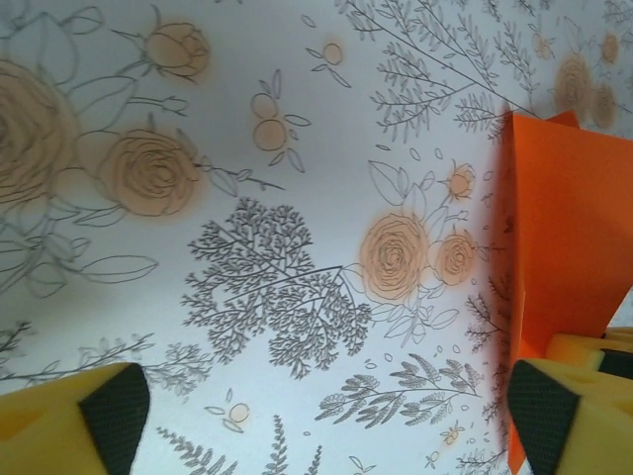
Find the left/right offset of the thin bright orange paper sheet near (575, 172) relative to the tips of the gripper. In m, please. 0.131 metres to the right.
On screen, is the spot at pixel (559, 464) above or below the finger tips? Below.
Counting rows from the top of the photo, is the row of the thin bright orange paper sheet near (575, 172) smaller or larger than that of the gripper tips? Smaller.
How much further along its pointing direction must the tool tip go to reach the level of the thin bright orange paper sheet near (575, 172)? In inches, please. 4.9 inches.
